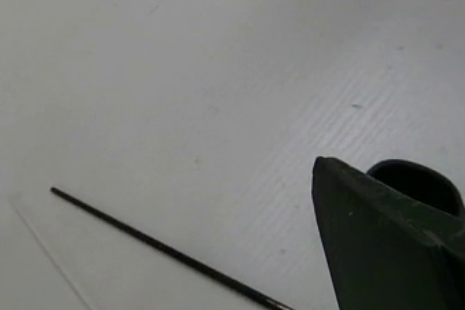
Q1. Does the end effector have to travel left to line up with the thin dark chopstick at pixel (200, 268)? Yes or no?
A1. No

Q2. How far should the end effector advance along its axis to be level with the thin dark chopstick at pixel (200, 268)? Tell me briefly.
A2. About 3.2 cm along the axis.

